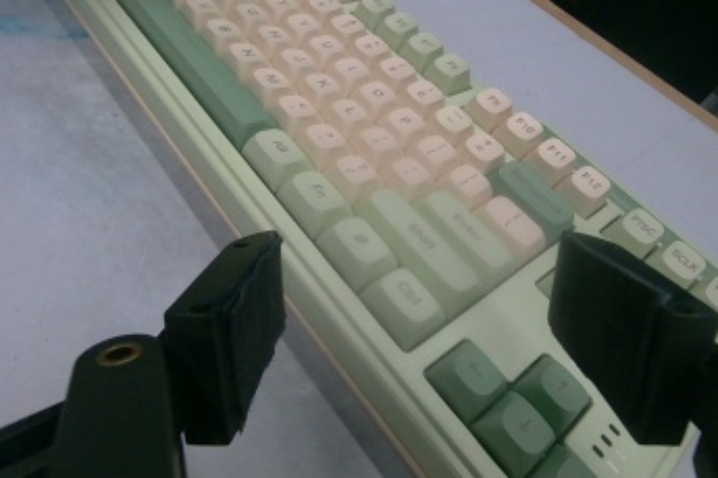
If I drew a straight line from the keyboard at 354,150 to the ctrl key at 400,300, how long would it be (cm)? 6.9 cm
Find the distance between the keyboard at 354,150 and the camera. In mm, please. 176 mm
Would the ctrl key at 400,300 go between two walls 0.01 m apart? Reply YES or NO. NO
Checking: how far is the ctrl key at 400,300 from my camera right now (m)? 0.135 m
